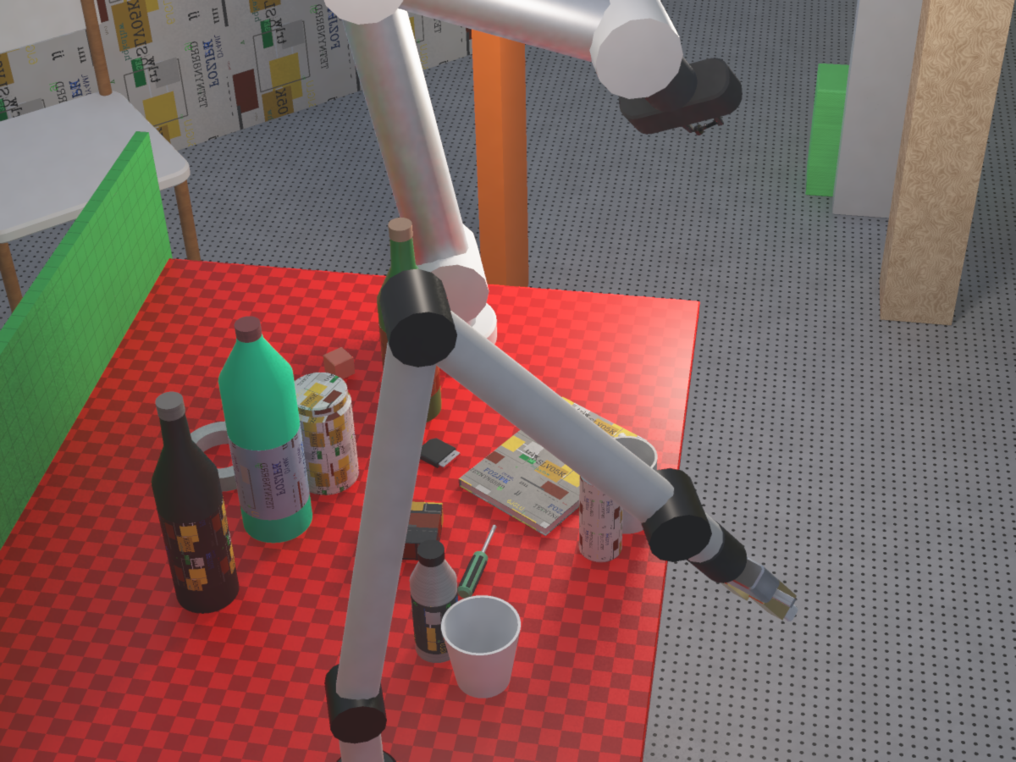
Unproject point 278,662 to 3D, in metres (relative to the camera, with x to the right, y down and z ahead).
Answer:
(-0.265, 0.326, 1.842)

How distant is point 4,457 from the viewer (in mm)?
1983

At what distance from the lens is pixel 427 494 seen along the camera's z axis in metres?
2.06

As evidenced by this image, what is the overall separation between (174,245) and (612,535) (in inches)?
85.85

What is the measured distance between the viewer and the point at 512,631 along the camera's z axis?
1.79m

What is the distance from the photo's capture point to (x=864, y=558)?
2.98m

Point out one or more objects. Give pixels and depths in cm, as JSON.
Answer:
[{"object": "bottle", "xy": [432, 599], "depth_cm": 176.9}]

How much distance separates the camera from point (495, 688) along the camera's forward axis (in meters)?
1.79

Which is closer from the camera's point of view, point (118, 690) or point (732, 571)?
point (732, 571)

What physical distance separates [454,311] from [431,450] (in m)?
0.22

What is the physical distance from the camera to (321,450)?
2.00 meters

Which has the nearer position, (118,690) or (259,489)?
(118,690)

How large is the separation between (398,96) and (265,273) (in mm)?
537

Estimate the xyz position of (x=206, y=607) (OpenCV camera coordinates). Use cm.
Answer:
(-36.0, 27.0, 189.7)

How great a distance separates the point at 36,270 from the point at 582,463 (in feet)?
8.86

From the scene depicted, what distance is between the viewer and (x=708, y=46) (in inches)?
179.37

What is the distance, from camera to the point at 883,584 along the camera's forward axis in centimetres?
292.3
